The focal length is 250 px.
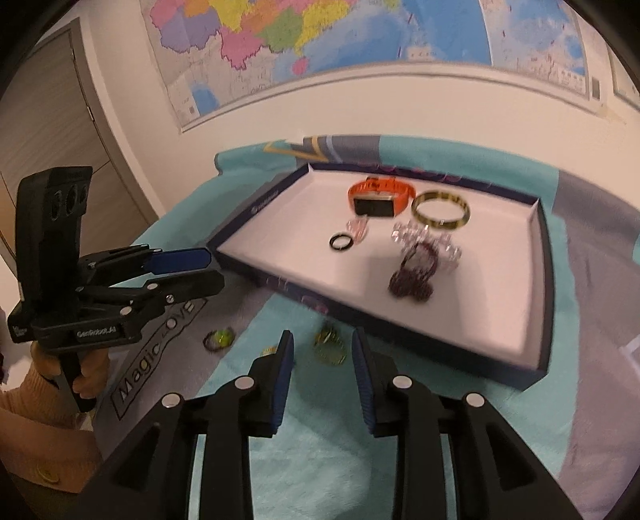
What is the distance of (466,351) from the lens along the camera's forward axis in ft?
0.348

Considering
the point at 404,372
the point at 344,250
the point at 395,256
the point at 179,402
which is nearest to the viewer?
the point at 179,402

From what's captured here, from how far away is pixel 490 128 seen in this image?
0.209 metres

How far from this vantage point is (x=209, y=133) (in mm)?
517

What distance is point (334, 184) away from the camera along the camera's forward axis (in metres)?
0.312

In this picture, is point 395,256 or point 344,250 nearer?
point 395,256

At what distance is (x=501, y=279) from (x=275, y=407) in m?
0.184

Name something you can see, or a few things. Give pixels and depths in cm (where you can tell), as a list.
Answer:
- dark red bead bracelet (414, 272)
- dark-rimmed tray (547, 280)
- door (60, 119)
- yellow bangle (440, 210)
- orange watch (376, 199): 22.5 cm
- green ring (219, 339)

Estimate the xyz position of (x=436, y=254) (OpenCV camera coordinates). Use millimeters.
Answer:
(87, -17, 172)

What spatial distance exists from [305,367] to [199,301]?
0.454 feet

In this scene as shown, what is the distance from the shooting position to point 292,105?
0.349 m

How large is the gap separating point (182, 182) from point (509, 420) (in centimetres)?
108.2

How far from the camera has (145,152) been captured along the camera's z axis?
2.738 ft

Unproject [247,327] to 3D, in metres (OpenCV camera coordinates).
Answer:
(-0.060, 0.042, 0.191)

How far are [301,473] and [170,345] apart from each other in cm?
16.6

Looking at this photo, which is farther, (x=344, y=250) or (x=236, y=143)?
(x=236, y=143)

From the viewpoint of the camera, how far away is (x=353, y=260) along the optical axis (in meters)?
0.210

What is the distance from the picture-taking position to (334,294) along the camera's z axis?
19.1 centimetres
